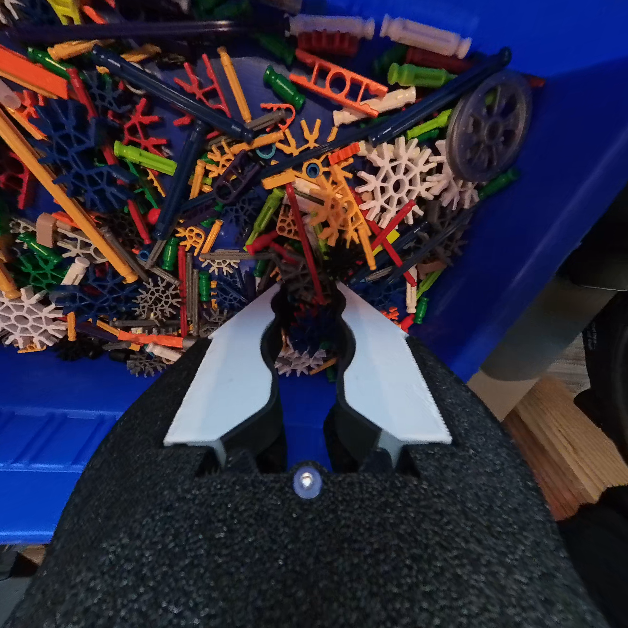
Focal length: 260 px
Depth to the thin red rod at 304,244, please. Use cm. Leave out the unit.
13.1
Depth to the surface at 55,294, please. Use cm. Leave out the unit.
13.8
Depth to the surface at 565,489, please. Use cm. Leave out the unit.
33.2
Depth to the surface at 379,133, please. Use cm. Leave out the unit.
10.9
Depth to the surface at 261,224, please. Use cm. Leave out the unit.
13.0
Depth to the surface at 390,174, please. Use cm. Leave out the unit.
11.9
